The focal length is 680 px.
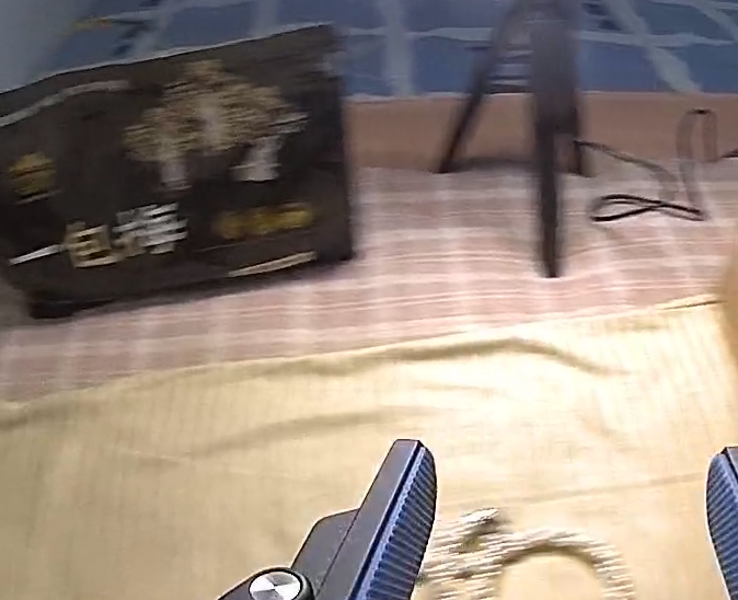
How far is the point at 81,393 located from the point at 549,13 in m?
0.34

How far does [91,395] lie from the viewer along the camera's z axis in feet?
1.16

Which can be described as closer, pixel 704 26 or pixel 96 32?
pixel 704 26

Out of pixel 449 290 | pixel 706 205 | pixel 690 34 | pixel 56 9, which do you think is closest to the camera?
pixel 449 290

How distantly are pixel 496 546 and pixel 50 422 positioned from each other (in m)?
0.25

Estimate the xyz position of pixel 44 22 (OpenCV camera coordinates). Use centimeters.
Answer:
(-44.5, -34.0, 75.3)

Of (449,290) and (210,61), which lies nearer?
(210,61)

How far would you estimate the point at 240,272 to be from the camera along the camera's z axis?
15.90 inches

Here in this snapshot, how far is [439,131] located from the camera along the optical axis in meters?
0.52

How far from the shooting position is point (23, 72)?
71.9 cm

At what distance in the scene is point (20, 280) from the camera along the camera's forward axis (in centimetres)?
38.1

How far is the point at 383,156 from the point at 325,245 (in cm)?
12.4

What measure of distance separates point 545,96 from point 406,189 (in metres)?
0.13

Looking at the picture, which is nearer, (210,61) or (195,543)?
(195,543)

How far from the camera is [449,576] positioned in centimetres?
27.4

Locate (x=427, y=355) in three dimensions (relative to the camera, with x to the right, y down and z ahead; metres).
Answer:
(0.031, 0.029, 0.358)

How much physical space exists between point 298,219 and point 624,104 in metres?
0.33

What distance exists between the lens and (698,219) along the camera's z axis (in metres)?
0.43

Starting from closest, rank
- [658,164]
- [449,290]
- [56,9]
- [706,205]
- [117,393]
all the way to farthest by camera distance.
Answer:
[117,393] → [449,290] → [706,205] → [658,164] → [56,9]

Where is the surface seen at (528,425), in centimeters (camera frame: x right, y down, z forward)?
(7.7, 6.2, 32.4)

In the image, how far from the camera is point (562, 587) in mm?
265

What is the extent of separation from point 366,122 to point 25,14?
0.51 metres

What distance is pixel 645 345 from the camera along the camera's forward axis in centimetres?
35.2
